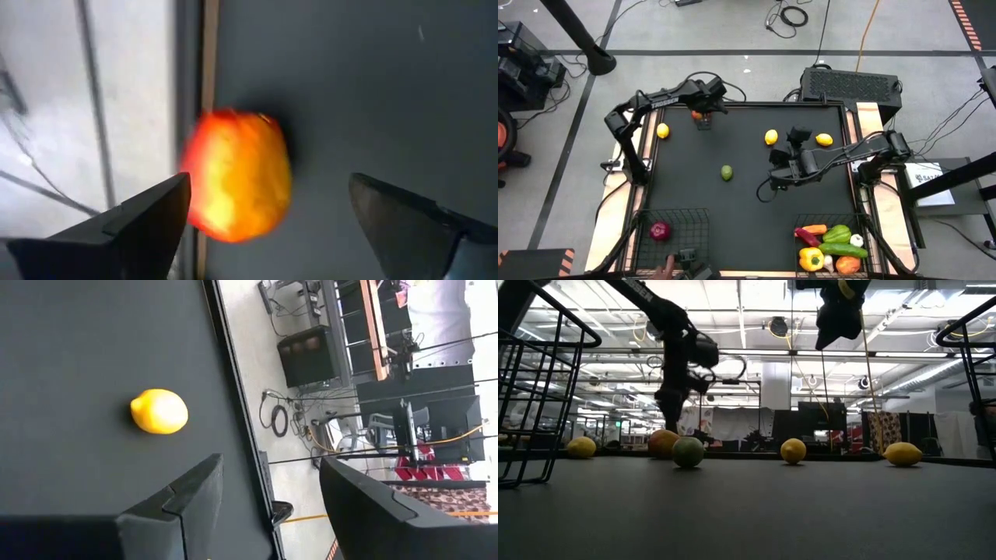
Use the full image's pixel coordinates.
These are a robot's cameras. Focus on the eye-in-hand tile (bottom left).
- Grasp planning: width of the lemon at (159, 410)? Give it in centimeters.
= 6.4
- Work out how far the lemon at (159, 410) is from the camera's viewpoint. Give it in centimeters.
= 27.8
